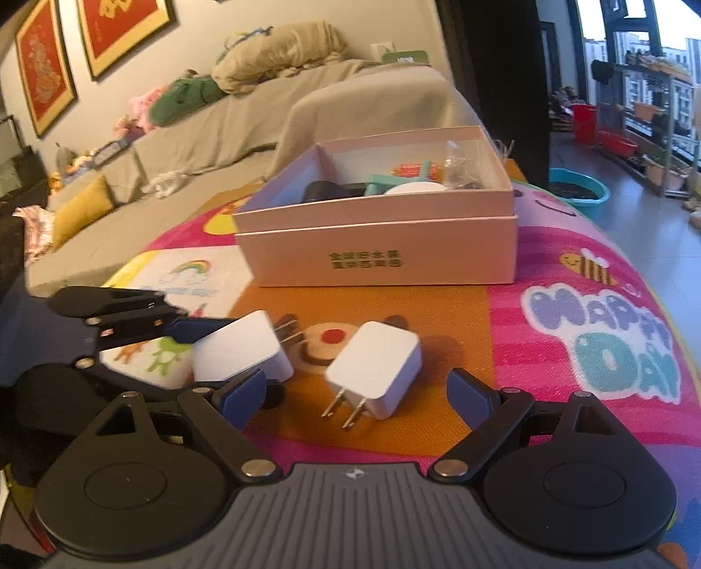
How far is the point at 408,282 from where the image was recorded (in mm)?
228

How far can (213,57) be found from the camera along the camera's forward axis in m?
1.083

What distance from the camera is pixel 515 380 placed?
0.154 m

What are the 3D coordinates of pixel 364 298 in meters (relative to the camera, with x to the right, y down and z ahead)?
(0.007, 0.002, 0.231)

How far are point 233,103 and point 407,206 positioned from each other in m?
1.186

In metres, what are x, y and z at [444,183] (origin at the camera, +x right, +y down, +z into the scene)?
(0.081, -0.102, 0.280)

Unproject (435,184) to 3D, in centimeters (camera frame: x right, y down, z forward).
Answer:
(6.8, -9.5, 26.3)

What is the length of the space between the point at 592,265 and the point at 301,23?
1204 mm

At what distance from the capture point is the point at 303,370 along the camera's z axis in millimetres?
191

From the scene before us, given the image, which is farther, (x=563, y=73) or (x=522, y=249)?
(x=563, y=73)

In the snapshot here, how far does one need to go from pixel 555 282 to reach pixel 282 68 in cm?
117.8

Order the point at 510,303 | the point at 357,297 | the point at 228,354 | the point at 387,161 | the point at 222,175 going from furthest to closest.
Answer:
1. the point at 222,175
2. the point at 387,161
3. the point at 357,297
4. the point at 510,303
5. the point at 228,354

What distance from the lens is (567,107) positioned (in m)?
2.323

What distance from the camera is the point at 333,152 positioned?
37.3cm

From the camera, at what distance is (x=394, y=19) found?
93.5 centimetres

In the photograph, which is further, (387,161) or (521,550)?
(387,161)

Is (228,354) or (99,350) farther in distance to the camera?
(228,354)

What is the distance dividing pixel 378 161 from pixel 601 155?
2549mm

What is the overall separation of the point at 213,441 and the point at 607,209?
1833mm

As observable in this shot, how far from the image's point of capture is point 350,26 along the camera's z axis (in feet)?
3.197

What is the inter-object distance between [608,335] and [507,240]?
91mm

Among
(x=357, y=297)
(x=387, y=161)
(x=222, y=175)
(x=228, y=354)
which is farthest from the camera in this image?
(x=222, y=175)

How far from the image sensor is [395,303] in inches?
8.66
